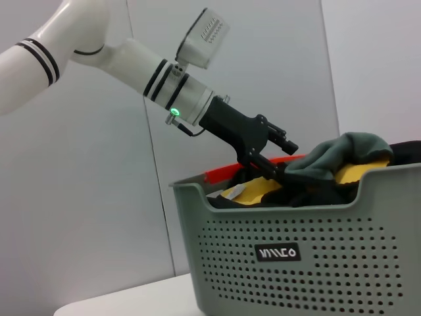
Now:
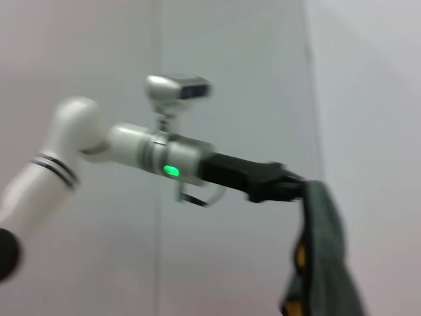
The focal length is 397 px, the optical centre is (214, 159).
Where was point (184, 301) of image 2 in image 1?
[177, 148]
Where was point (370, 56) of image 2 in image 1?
out of view
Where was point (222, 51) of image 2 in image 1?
out of view
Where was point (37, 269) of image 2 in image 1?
[17, 142]
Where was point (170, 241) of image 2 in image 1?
hidden
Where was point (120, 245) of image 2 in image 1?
[97, 104]
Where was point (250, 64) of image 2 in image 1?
out of view
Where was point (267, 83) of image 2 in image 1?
out of view
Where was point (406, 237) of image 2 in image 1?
[400, 38]
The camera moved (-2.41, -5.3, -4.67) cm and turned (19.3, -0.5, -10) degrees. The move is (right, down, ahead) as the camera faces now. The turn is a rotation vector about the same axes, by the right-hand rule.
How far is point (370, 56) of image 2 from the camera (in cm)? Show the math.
In image 1: out of view, so can't triangulate
Depth ≈ 77.0 cm
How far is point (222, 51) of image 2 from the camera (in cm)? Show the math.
In image 1: out of view, so can't triangulate
Depth ≈ 86.9 cm
